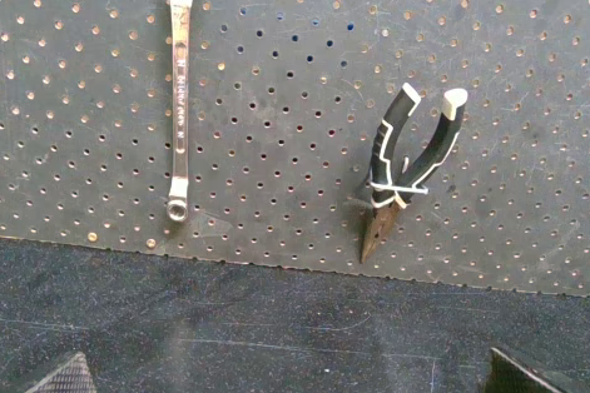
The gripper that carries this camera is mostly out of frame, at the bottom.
- axial distance tip to the wrench at (177, 113) (mm): 241
- the wrench at (177, 113) horizontal offset from tool tip (mm; count left as positive): 93
- the wrench at (177, 113) offset above or below gripper aim (wrist camera) (mm; use signs: + is down): -13
